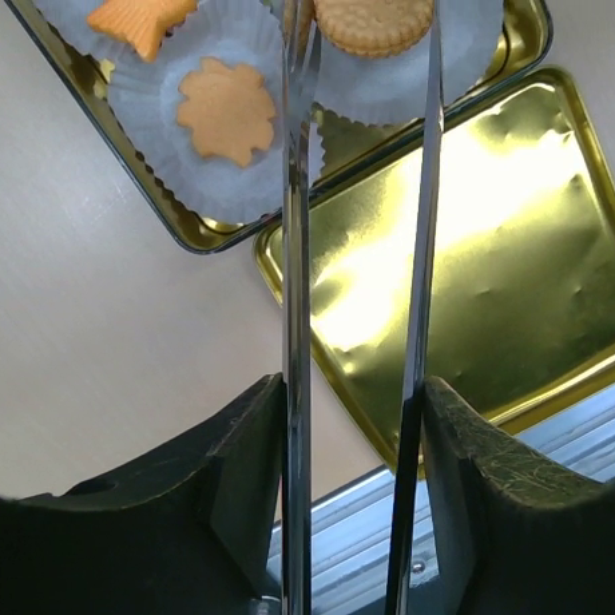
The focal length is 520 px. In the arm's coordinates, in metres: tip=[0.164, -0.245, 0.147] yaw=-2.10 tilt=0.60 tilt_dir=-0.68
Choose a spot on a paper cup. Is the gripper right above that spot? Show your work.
Paper cup: at (234, 32)
Going straight down, the gripper lands at: (337, 284)
Offset right in the image ≈ -0.042 m
Offset up in the image ≈ 0.115 m
Image right, in the arm's axes = (cos(yaw), sin(yaw)) = (cos(-2.10), sin(-2.10)) = (-0.505, -0.863)
Image up, in the arm's axes = (-sin(yaw), cos(yaw)) = (0.863, -0.505)
Move = offset right × image right + offset up × image up = -0.042 × (-0.505, -0.863) + 0.115 × (0.863, -0.505) = (0.120, -0.022) m
New position = tip + move = (0.164, -0.245) + (0.120, -0.022) = (0.284, -0.267) m
Length of the move = √(0.120² + (-0.022)²) = 0.122 m
Lined up (within 0.02 m)? 0.122 ≥ 0.02, so no
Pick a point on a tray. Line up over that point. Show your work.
Tray: at (544, 314)
Going straight down, the gripper lands at: (337, 284)
Offset right in the image ≈ 0.117 m
Offset up in the image ≈ -0.021 m
Image right, in the arm's axes = (cos(yaw), sin(yaw)) = (cos(-2.10), sin(-2.10)) = (-0.505, -0.863)
Image up, in the arm's axes = (-sin(yaw), cos(yaw)) = (0.863, -0.505)
Move = offset right × image right + offset up × image up = 0.117 × (-0.505, -0.863) + (-0.021) × (0.863, -0.505) = (-0.077, -0.090) m
New position = tip + move = (0.164, -0.245) + (-0.077, -0.090) = (0.087, -0.335) m
Length of the move = √((-0.077)² + (-0.090)²) = 0.118 m
Lined up before the move (within 0.02 m)? 0.118 ≥ 0.02, so no
